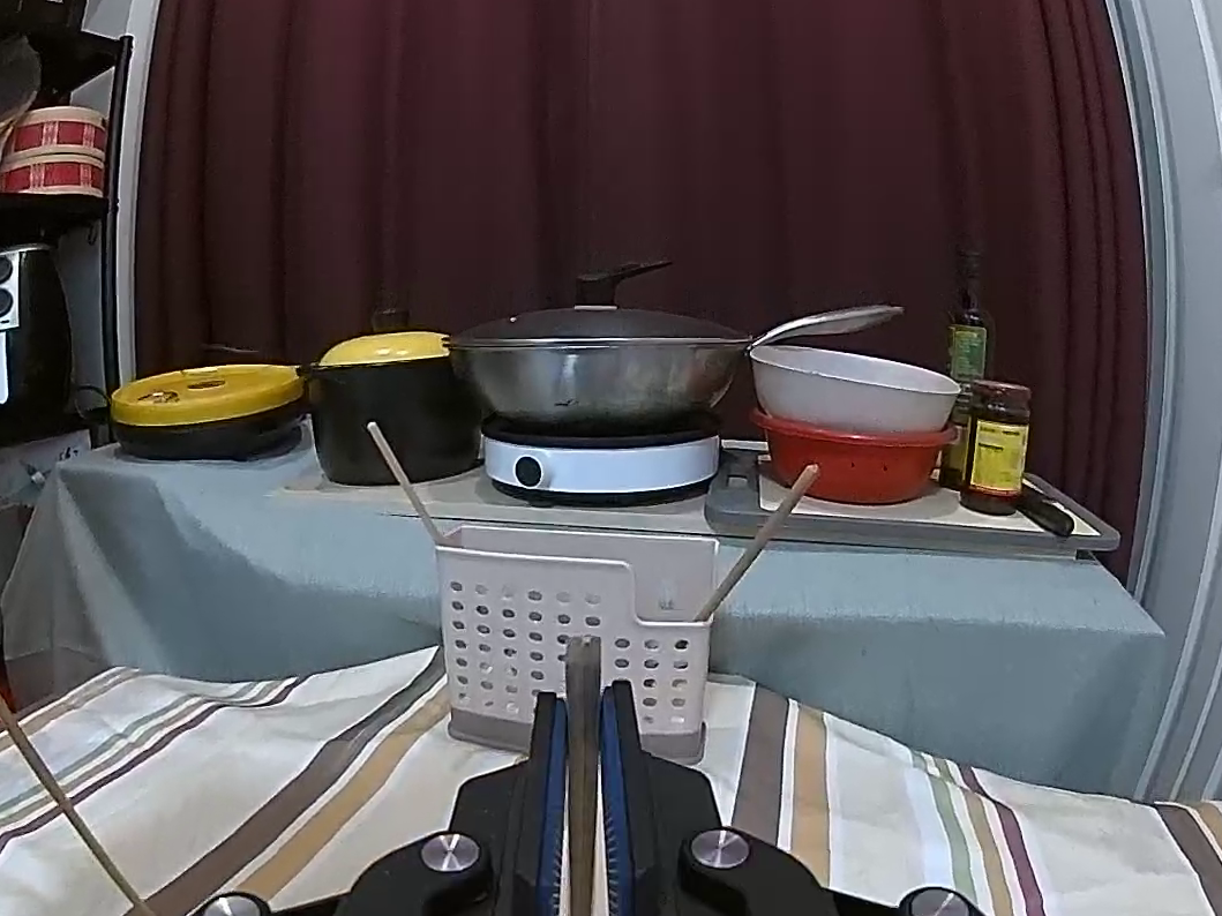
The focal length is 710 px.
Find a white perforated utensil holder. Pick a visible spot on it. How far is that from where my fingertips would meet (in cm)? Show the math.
Where the fingertips would meet: at (587, 730), depth ≈ 12.9 cm
White perforated utensil holder: at (517, 595), depth ≈ 46.0 cm
Ahead = object depth - fingertip depth = 46.0 - 12.9 = 33.1 cm
Right of the fingertips ≈ -4.3 cm
Down from the fingertips ≈ 0.2 cm
Total distance = sqrt(ahead^2 + right^2 + down^2) = sqrt(33.1^2 + (-4.3)^2 + 0.2^2) = 33.4 cm
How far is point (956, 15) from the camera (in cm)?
74.7
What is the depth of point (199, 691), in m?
0.572
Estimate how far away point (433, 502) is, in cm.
74.7
